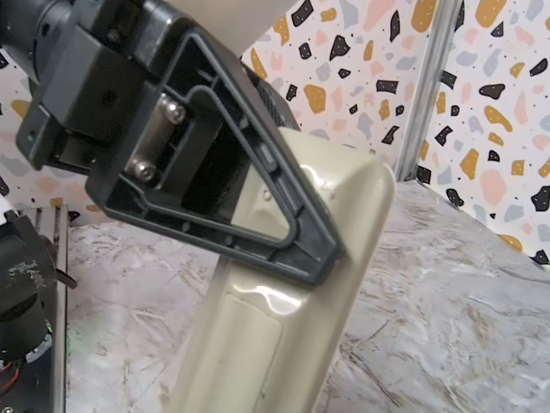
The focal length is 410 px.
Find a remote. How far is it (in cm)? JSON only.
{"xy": [254, 376], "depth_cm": 13.0}
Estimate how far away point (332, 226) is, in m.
0.118
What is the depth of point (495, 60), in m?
0.726
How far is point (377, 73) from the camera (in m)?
0.823
